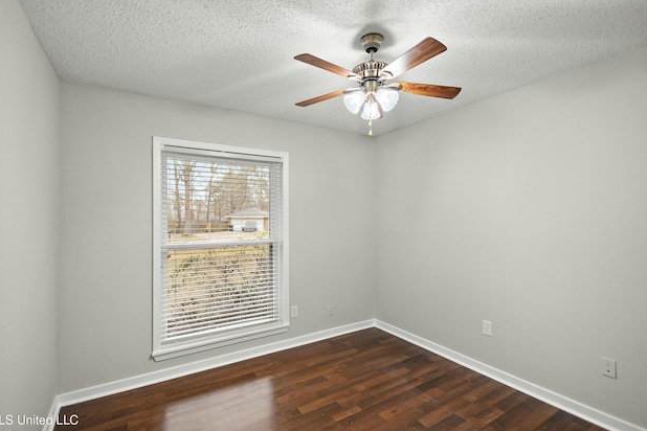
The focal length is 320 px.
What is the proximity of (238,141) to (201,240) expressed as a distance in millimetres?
988

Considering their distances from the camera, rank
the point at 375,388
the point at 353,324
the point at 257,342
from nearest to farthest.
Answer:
the point at 375,388 → the point at 257,342 → the point at 353,324

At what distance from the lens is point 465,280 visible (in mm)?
2953

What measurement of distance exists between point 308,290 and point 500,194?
2086 millimetres

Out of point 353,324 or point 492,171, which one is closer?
point 492,171

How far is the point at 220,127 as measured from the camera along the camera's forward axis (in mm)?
2934

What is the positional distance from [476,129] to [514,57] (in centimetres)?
84

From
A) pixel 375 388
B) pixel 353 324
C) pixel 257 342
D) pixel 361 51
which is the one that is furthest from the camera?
pixel 353 324

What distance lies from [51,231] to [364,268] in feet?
9.77

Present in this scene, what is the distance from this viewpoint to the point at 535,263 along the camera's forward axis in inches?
96.3

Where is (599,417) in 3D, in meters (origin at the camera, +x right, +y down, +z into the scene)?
(1.82, 1.34, 2.09)

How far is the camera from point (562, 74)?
2.29 m

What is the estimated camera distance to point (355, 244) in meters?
3.81

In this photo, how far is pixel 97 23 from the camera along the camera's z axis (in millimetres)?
1677

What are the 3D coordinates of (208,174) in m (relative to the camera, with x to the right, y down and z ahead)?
(-1.06, -0.38, 2.91)

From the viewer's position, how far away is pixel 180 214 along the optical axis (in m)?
2.79

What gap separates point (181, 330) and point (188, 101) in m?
2.02

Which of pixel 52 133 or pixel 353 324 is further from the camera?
pixel 353 324

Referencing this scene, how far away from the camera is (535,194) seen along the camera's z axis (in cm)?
245

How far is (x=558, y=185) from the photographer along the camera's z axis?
91.3 inches

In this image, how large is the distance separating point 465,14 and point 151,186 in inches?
98.4

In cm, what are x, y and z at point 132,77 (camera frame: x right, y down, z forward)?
(-139, -100, 231)

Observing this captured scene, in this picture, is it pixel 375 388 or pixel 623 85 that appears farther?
pixel 375 388
